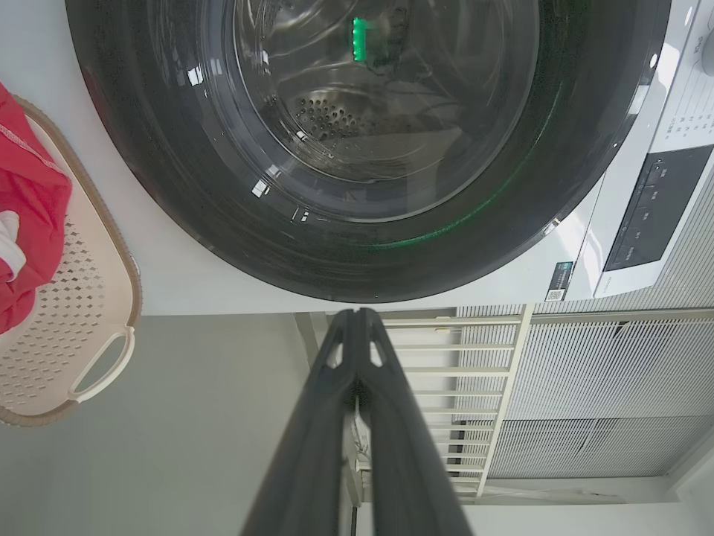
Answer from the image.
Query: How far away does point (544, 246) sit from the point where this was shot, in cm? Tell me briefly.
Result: Looking through the camera, point (544, 246) is about 44.7 cm away.
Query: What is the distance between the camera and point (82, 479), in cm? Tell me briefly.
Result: Along the camera's viewing axis, point (82, 479) is 53.1 cm out.
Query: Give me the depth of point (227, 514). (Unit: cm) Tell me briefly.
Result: The depth of point (227, 514) is 95.3 cm.
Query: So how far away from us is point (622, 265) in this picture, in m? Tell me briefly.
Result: Point (622, 265) has a depth from the camera of 0.471 m.
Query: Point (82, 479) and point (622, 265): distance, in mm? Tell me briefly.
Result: The Euclidean distance from point (82, 479) to point (622, 265) measures 852 mm.
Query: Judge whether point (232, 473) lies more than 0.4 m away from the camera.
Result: Yes
